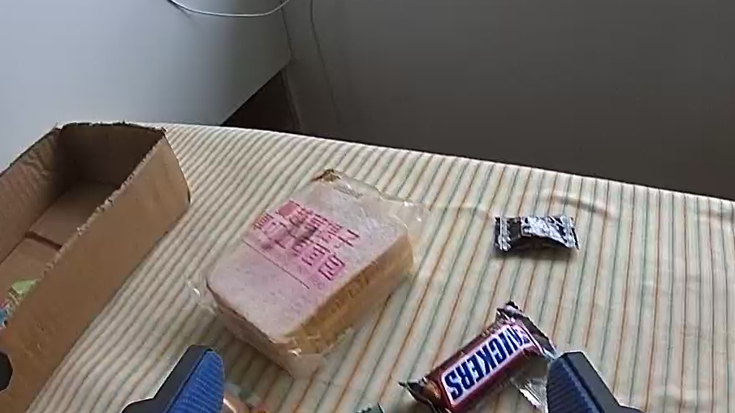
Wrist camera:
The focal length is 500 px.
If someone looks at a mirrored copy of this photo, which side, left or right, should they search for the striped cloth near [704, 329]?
left
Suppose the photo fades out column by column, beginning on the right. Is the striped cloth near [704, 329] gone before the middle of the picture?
yes
